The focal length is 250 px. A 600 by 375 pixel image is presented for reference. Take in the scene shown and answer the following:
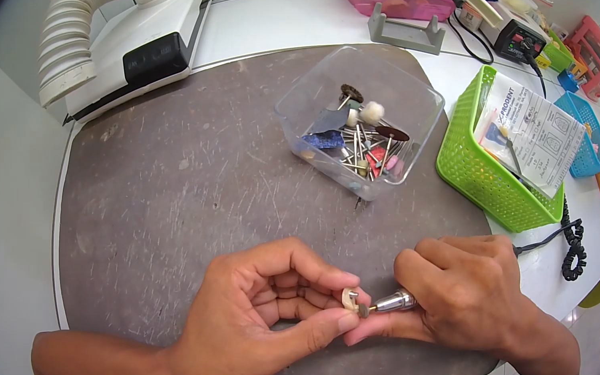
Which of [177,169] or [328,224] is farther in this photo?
[177,169]

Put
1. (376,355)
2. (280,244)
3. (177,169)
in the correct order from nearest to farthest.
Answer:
(280,244), (376,355), (177,169)

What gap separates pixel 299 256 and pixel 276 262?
0.51 inches

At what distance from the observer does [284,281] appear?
0.474 feet

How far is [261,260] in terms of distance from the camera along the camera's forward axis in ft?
0.414

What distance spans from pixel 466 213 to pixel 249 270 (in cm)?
19.4

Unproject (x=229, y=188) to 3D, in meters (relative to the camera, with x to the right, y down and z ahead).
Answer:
(-0.060, 0.000, 0.203)

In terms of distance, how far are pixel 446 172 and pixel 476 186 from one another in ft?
0.101

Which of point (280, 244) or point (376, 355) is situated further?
point (376, 355)

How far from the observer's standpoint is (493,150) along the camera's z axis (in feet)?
0.565

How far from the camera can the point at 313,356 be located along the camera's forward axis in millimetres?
155

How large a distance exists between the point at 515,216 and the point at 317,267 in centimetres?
19.2

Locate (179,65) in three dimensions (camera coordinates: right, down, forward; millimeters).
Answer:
(-128, -130, 213)

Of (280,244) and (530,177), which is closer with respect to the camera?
(280,244)

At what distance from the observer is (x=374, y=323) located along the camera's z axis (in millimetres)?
123

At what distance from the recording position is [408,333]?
123mm

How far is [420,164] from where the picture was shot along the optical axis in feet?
0.674

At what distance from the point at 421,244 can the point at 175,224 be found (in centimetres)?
19.6

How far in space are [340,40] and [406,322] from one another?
31.8 cm

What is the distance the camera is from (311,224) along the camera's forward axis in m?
0.191

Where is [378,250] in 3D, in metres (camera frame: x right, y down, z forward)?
(0.062, 0.050, 0.183)

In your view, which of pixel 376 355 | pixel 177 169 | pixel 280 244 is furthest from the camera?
pixel 177 169

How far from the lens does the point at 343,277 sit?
0.414 feet
